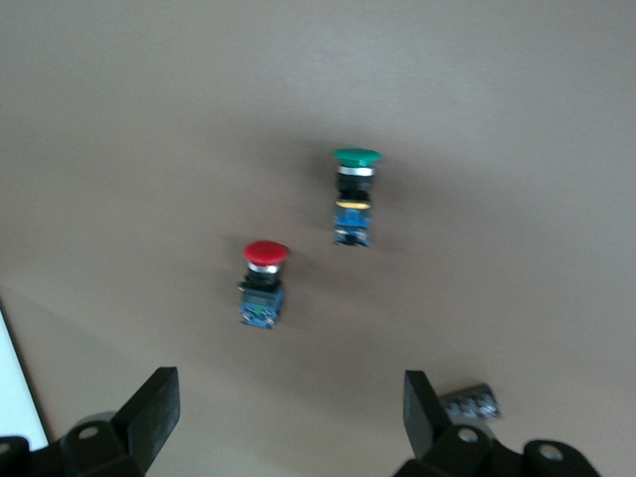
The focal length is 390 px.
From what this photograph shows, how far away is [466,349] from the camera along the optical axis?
378 millimetres

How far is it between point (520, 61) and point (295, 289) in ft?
0.900

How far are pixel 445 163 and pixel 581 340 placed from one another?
216 mm

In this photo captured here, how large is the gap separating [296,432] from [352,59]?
394mm

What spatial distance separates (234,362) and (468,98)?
347 mm

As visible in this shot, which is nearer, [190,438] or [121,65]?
[121,65]

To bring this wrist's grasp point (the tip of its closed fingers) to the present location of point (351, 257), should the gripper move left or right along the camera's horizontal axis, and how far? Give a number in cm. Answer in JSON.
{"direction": "right", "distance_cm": 4.0}

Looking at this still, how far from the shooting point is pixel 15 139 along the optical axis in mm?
372

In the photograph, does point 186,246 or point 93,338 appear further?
point 93,338

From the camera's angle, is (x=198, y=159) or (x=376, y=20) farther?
(x=198, y=159)

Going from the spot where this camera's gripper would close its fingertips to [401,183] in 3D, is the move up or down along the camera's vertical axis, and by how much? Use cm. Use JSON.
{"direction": "up", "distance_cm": 10.9}

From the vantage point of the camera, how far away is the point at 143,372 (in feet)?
1.453

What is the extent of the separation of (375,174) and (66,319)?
1.250ft

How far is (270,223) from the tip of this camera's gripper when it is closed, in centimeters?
21.8

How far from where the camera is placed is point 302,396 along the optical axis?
0.423m

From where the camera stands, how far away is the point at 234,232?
37.3 centimetres

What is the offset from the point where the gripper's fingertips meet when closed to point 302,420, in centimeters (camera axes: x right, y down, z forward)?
(-1.0, 14.5, 27.0)

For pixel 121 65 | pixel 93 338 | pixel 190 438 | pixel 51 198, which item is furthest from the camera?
pixel 190 438

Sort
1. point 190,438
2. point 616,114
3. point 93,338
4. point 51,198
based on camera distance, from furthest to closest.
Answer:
point 190,438, point 93,338, point 51,198, point 616,114

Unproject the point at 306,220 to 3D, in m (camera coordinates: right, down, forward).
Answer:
(-0.013, -0.019, 0.359)

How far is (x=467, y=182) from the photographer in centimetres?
32.9

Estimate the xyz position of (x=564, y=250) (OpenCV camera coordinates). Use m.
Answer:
(0.215, 0.010, 0.336)

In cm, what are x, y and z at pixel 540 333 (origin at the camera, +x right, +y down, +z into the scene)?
(20.9, 8.9, 36.3)

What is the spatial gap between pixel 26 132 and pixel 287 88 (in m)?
0.261

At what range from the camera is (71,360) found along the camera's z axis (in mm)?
452

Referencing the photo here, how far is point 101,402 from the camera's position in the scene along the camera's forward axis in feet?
1.532

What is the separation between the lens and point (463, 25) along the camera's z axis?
0.293 m
